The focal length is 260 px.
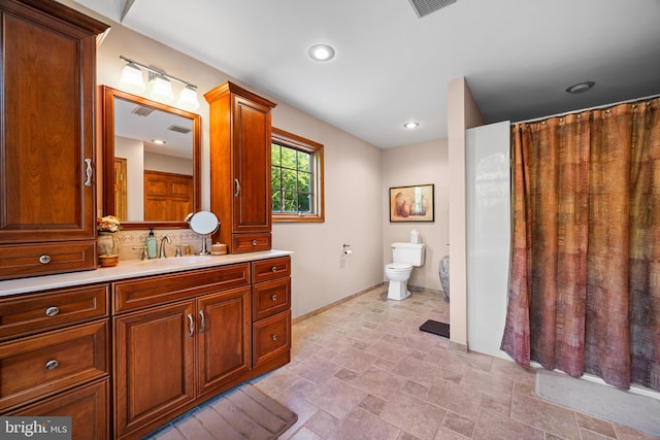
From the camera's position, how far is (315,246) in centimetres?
327

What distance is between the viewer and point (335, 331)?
2787mm

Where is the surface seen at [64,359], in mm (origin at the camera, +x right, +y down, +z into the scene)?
(-1182, 620, 1146)

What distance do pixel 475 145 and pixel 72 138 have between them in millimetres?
2859

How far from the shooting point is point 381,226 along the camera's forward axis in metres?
4.67

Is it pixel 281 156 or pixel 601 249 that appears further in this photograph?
pixel 281 156

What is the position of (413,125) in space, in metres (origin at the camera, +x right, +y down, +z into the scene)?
(1.15, -1.32, 3.58)

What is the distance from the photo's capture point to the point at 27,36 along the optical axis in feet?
4.00

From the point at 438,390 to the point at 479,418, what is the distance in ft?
0.98

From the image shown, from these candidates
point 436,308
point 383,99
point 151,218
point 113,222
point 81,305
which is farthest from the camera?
point 436,308

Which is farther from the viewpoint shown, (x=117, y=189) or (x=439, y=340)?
(x=439, y=340)

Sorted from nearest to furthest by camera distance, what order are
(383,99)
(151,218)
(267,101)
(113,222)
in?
(113,222) → (151,218) → (267,101) → (383,99)

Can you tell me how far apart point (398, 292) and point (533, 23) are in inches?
127

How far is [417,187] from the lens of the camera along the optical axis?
14.2 feet

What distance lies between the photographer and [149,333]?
140cm

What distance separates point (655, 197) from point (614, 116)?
62cm

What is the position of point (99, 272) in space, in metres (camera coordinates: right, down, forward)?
(-1.20, 0.27, 1.34)

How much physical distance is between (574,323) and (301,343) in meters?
2.24

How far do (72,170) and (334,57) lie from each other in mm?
1893

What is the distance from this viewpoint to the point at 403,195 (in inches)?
176

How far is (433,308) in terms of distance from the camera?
11.4ft

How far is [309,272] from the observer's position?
318cm

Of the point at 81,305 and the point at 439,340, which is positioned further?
the point at 439,340
